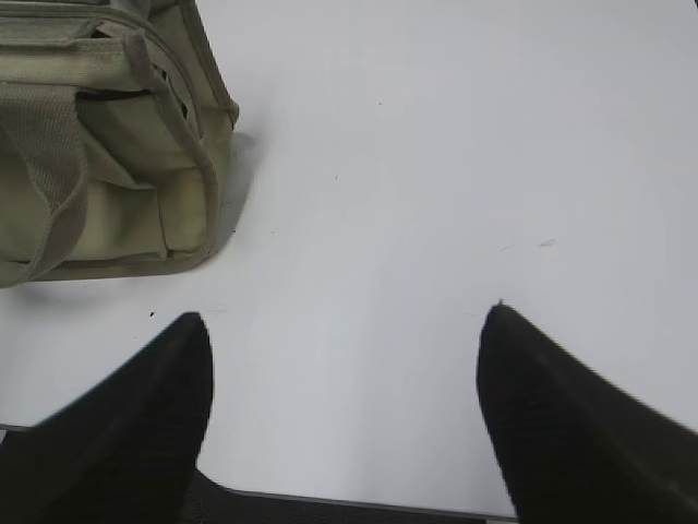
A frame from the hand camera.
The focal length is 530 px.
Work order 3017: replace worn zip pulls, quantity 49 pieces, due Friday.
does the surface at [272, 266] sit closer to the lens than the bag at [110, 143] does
nope
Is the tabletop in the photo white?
Yes, the tabletop is white.
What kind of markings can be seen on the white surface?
The white surface has a few small dark specks and faint scuffs.
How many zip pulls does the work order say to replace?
The work order calls for replacing 49 pieces.
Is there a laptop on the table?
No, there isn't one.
